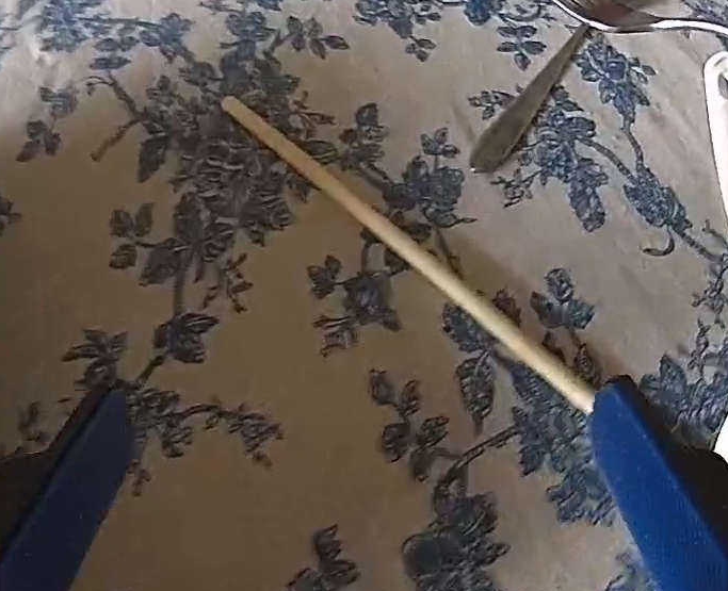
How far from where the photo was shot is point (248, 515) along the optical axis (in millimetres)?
154

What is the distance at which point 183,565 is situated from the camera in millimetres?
148

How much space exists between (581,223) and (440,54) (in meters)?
0.080

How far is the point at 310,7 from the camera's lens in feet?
0.758

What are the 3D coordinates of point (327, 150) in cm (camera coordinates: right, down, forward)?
(-1.1, -4.5, 20.2)

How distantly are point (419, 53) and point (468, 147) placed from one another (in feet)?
0.149

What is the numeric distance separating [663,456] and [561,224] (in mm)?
110

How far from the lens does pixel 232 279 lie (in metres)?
0.182

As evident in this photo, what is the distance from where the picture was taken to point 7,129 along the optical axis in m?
0.207

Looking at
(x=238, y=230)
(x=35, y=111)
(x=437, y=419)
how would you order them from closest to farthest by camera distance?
(x=437, y=419)
(x=238, y=230)
(x=35, y=111)

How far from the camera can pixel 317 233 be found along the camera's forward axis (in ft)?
0.618

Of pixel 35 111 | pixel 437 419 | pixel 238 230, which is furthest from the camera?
pixel 35 111

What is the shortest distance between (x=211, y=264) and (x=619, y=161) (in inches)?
5.23

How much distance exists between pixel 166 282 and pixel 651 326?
0.139m

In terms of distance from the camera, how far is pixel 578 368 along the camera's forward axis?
17.0cm

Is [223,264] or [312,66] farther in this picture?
[312,66]

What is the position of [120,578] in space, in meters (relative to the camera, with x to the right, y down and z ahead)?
(-0.060, 0.072, 0.145)

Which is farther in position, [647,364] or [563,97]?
[563,97]

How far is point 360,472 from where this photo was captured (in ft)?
0.521

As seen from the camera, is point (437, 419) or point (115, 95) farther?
point (115, 95)

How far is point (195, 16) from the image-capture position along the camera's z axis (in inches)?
9.06

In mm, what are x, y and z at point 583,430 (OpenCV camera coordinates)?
(57, 36, 162)

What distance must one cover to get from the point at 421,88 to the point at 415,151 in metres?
0.028
